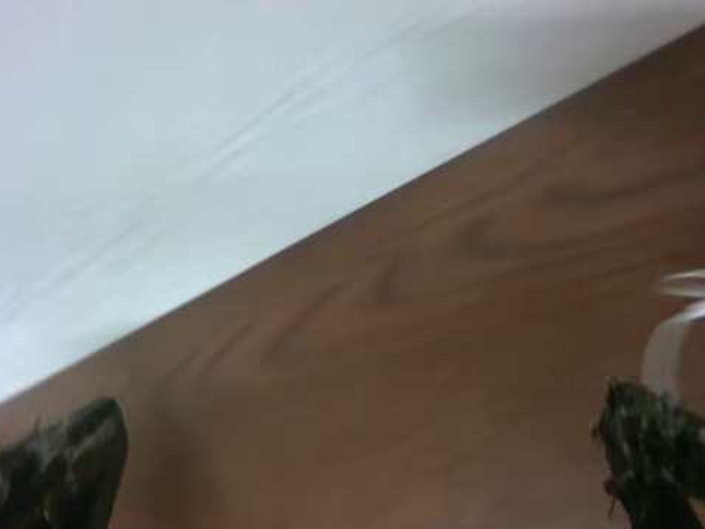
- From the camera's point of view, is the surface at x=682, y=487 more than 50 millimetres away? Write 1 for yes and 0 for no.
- 1
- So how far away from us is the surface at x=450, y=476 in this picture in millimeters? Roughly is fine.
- Estimated at 349 millimetres.
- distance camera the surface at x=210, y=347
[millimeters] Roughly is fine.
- Roughly 537 millimetres from the viewpoint.
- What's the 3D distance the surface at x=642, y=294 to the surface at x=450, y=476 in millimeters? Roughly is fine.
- Roughly 184 millimetres.
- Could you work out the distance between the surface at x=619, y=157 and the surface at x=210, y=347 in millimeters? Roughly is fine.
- Close to 437 millimetres.
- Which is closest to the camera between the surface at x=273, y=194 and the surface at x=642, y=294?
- The closer one is the surface at x=642, y=294.
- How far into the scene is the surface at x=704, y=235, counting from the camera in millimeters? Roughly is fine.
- About 300 millimetres.
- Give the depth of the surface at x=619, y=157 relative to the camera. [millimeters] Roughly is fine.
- That's 341 millimetres.
